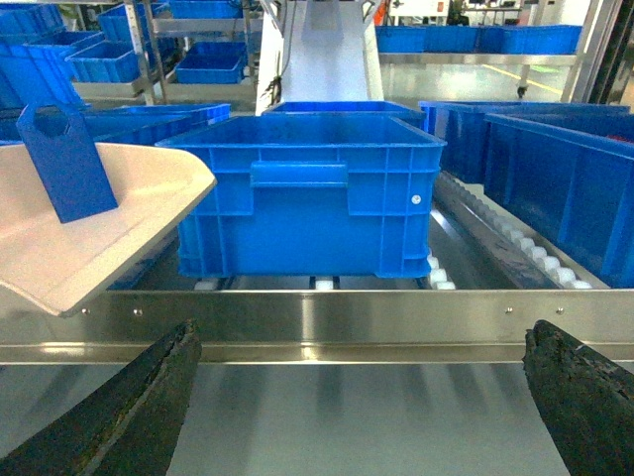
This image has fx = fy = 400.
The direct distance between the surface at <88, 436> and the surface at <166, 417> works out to 0.8 inches.
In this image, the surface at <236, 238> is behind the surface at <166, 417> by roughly 15.6 inches.
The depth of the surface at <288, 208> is 18.2 inches.
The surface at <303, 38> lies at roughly 57.7 inches from the camera.
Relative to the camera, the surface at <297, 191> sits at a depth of 17.7 inches.
